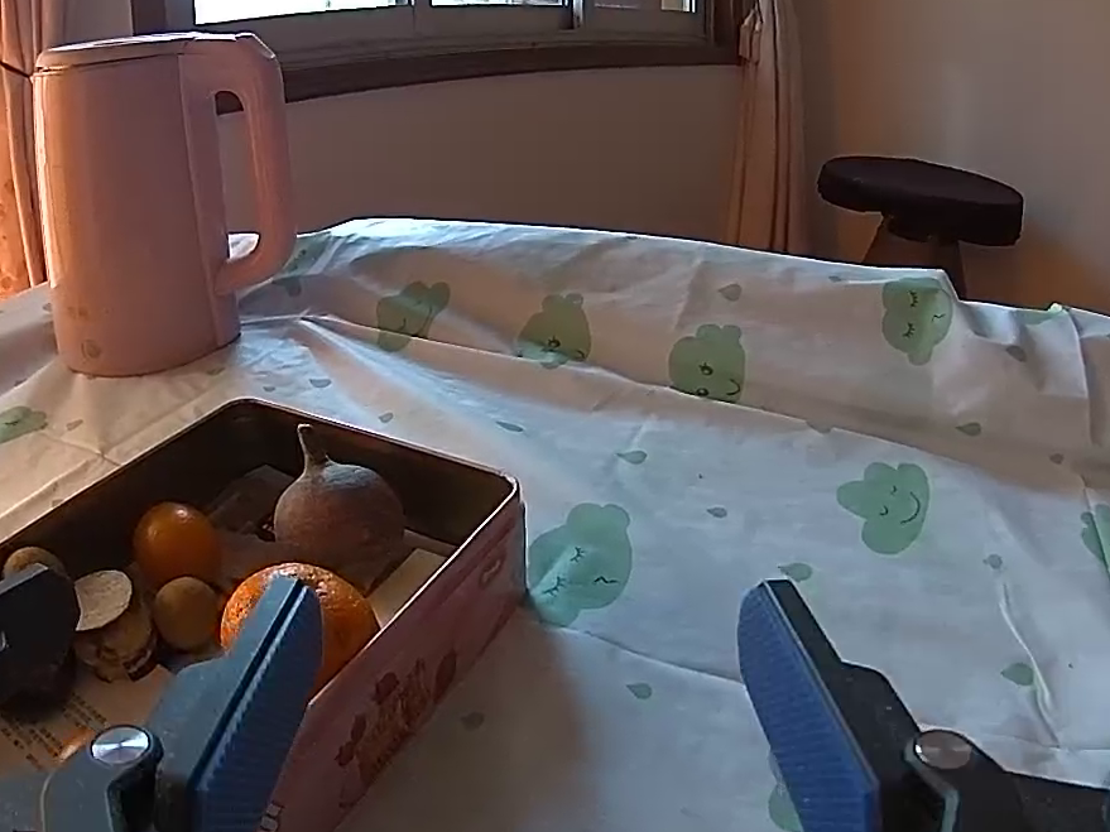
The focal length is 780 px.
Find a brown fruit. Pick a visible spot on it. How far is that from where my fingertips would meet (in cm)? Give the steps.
Where the fingertips would meet: pixel (533, 601), depth ≈ 12.9 cm
Brown fruit: pixel (339, 518), depth ≈ 26.8 cm
Forward = object depth - fingertip depth = 26.8 - 12.9 = 13.9 cm
Right of the fingertips ≈ -6.8 cm
Down from the fingertips ≈ 1.0 cm
Distance = √(forward² + right² + down²) = √(13.9² + (-6.8)² + 1.0²) = 15.5 cm
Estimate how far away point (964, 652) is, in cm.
24.1
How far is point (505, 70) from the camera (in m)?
1.576
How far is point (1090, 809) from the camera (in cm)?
6.3
